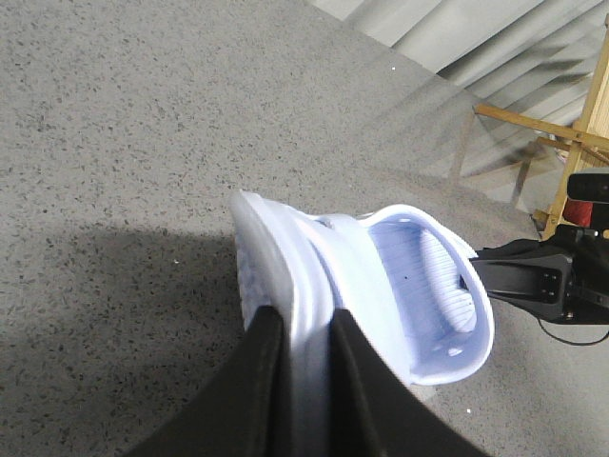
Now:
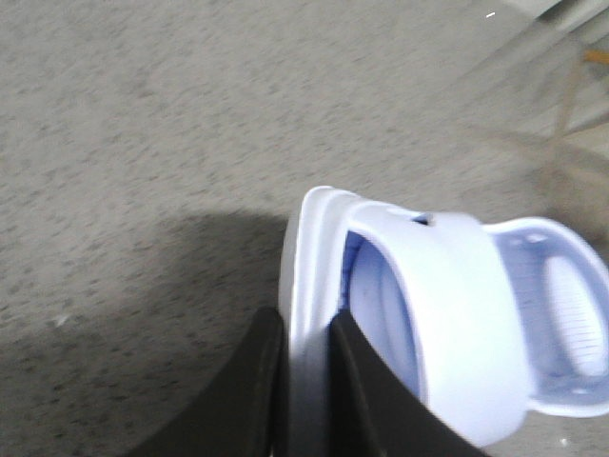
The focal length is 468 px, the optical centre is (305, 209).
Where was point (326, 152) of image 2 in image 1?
[230, 189]
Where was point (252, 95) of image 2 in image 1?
[158, 132]
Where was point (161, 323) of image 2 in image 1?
[44, 353]
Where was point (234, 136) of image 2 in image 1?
[136, 171]
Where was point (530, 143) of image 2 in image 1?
[424, 185]
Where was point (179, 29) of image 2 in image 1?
[85, 67]
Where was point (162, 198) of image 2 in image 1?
[54, 230]
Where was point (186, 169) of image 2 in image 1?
[83, 202]
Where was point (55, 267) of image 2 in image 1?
out of view
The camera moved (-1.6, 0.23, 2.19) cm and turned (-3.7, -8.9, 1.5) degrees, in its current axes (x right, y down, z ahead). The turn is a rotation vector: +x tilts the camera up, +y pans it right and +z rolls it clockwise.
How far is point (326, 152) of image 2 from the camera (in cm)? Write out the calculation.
Same point in image 1: (230, 189)
Lens distortion: small
With the camera's turn undone = (230, 189) rotated by (3.7, 8.9, -1.5) degrees = (302, 160)
Disparity in x = 302 - 326 = -24 px
Pixels from centre = 302 - 305 = -3 px
Depth = (focal length * move right - pixels from centre * move ahead) / disparity = (468 * (-1.6) - (-3) * 2.19) / (-24) = (-748.8 - (-6.57)) / (-24) = -742.23 / (-24) = 30.9 cm
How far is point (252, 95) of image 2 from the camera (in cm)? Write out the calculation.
Same point in image 1: (158, 132)
Lens distortion: small
With the camera's turn undone = (158, 132) rotated by (3.7, 8.9, -1.5) degrees = (231, 107)
Disparity in x = 231 - 252 = -21 px
Pixels from centre = 231 - 305 = -74 px
Depth = (focal length * move right - pixels from centre * move ahead) / disparity = (468 * (-1.6) - (-74) * 2.19) / (-21) = (-748.8 - (-162.06)) / (-21) = -586.74 / (-21) = 27.9 cm
